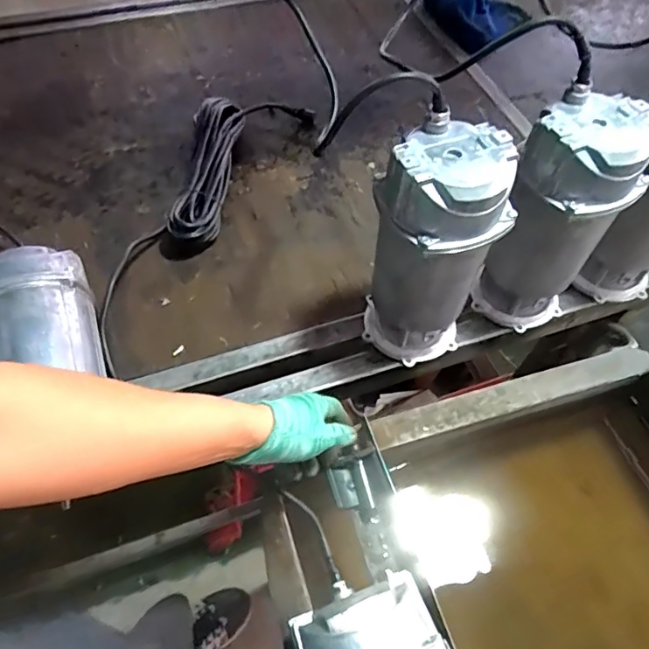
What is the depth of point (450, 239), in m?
0.557
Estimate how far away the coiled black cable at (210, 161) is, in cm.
87.4
